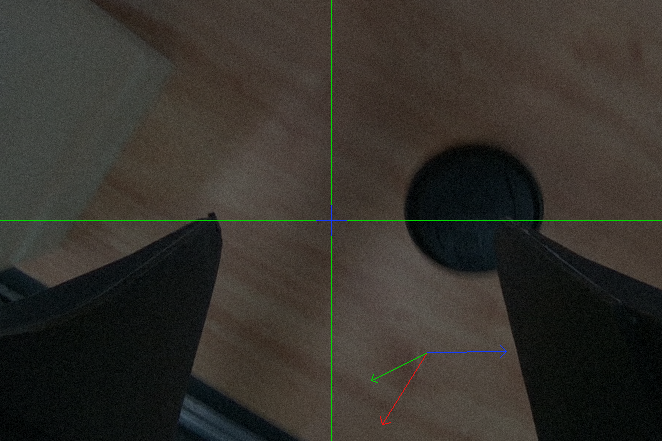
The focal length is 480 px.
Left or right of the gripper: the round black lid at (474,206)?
right
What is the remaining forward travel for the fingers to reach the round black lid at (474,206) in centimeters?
9.2 centimetres
